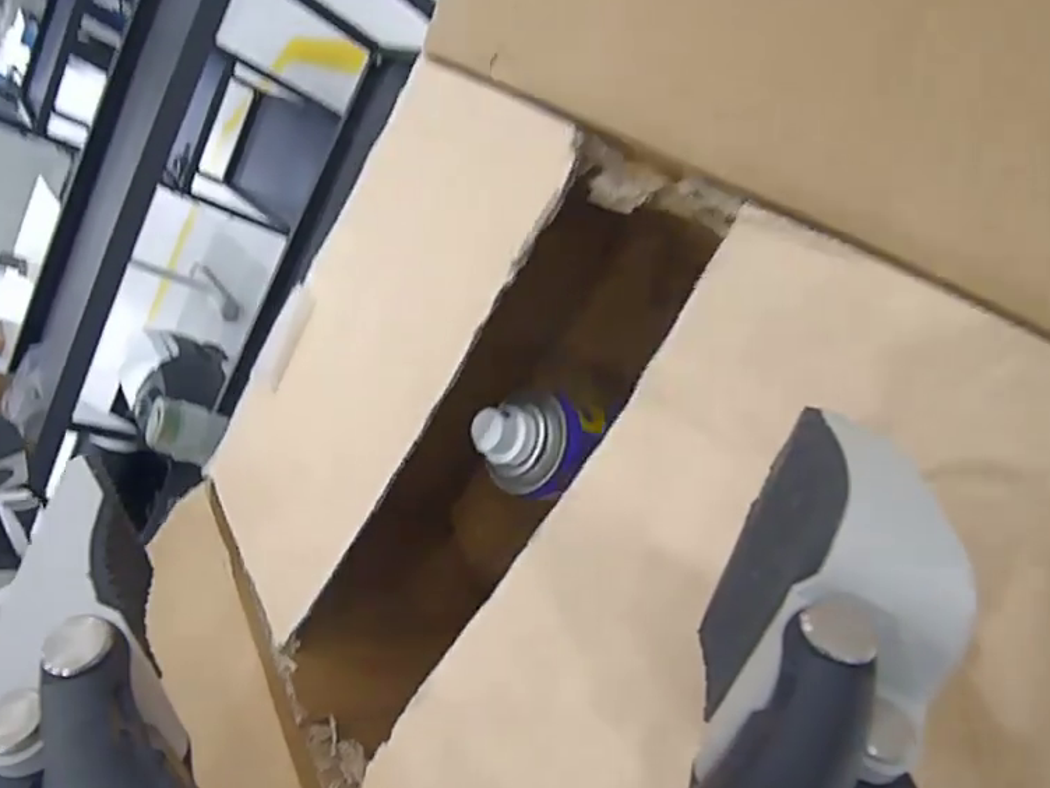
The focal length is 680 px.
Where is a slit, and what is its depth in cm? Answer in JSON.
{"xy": [464, 560], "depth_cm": 39.6}
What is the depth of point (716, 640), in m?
0.088
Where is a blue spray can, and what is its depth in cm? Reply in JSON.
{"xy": [534, 438], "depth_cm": 25.8}
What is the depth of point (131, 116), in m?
0.775
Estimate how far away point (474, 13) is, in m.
0.247
